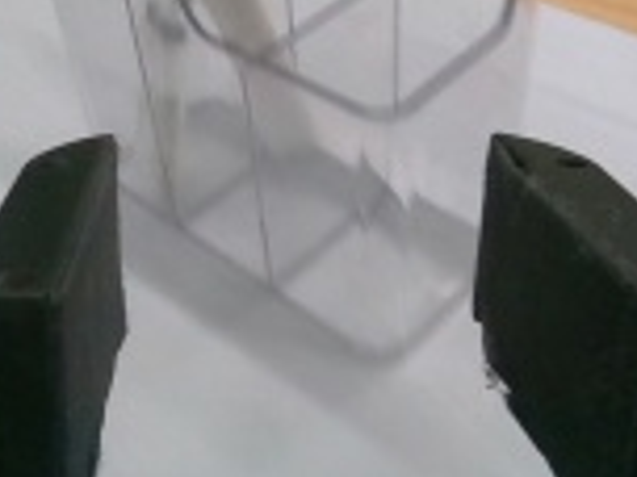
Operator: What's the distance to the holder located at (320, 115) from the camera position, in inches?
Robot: around 7.9 in
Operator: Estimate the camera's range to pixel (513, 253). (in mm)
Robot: around 96 mm
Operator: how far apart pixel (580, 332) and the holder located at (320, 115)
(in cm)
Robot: around 12.3 cm
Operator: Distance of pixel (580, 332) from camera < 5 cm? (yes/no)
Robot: no
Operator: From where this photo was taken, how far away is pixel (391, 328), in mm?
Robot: around 249 mm
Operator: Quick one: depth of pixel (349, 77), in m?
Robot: around 0.243 m
